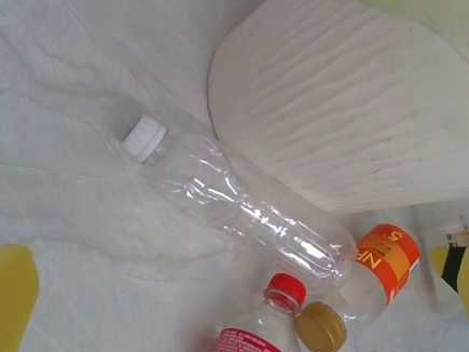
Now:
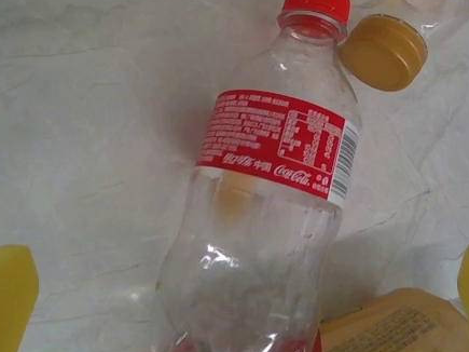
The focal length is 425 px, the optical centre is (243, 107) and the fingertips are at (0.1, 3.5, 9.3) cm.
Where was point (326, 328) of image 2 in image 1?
out of view
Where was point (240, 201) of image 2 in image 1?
out of view
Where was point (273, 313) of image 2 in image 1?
out of view
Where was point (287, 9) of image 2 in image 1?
[270, 287]
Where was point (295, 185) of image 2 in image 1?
out of view
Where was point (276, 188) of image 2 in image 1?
out of view
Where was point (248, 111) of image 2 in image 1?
[242, 343]
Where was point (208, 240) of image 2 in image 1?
out of view
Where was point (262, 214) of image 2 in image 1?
out of view
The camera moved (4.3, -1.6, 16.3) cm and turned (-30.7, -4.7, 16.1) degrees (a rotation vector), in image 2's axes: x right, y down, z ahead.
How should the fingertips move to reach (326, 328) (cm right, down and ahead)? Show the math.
Same point in image 1: out of view, so can't triangulate
Depth by eye ≈ 19.1 cm
Right of the camera ≈ 3.7 cm
Down from the camera ≈ 10.1 cm
Offset = (right, down, depth) - fingertips = (3.7, 10.1, 19.1) - (0.1, 3.5, 9.3) = (3.6, 6.6, 9.8) cm
Between the fingers? no
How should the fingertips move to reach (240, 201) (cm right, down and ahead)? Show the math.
Same point in image 1: out of view, so can't triangulate
Depth by eye ≈ 14.7 cm
Right of the camera = (x - centre x) × depth / focal length = (240 - 243) × 14.7 / 425 = -0.1 cm
Down from the camera = (y - centre y) × depth / focal length = (201 - 107) × 14.7 / 425 = 3.3 cm
Offset = (right, down, depth) - fingertips = (-0.1, 3.3, 14.7) - (0.1, 3.5, 9.3) = (-0.2, -0.2, 5.4) cm
Between the fingers? no
